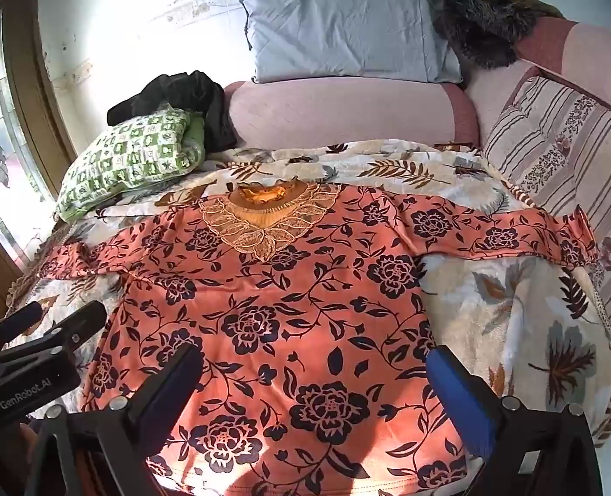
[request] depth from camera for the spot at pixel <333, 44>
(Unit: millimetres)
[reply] Close to 608 millimetres.
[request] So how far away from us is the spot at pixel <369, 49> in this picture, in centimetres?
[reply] 60.4 centimetres, roughly.
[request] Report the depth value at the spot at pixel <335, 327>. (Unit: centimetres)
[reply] Maybe 30.9 centimetres.
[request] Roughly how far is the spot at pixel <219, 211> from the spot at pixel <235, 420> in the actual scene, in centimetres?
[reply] Best guess: 39.8 centimetres.
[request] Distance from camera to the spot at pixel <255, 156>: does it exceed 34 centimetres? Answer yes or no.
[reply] Yes.
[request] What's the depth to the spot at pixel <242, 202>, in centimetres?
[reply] Close to 53.1 centimetres.
